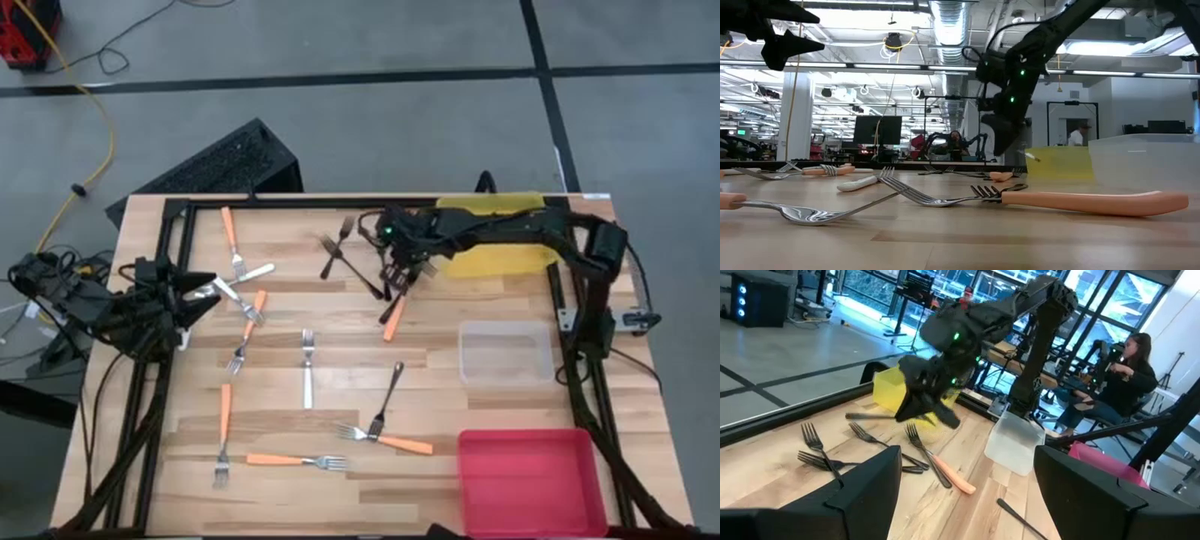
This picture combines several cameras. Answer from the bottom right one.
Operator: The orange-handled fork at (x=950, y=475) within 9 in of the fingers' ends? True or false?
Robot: False.
